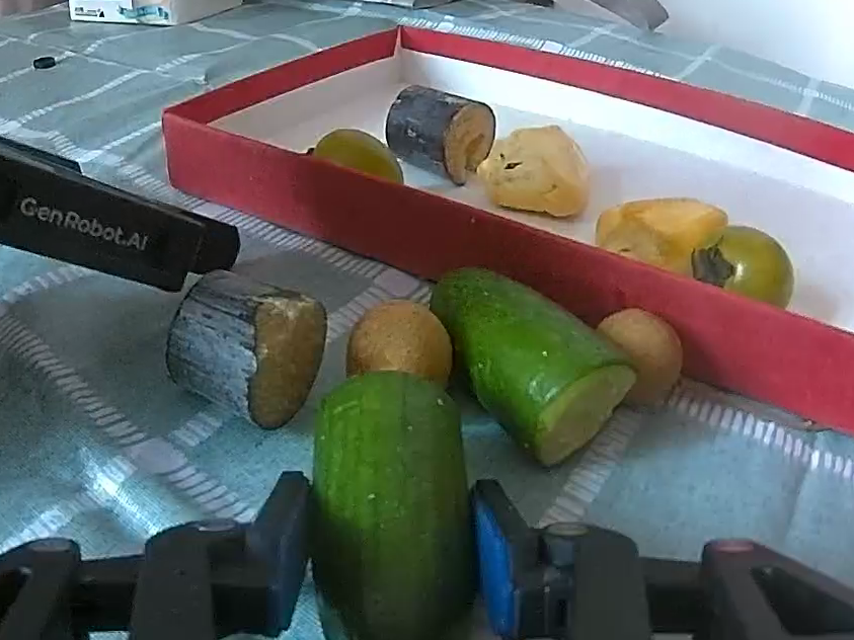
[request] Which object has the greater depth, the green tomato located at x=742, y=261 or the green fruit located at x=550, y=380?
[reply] The green tomato.
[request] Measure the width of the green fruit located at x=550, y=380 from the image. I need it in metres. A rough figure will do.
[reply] Roughly 0.03 metres.
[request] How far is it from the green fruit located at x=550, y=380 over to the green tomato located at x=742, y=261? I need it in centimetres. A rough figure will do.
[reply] Roughly 9 centimetres.
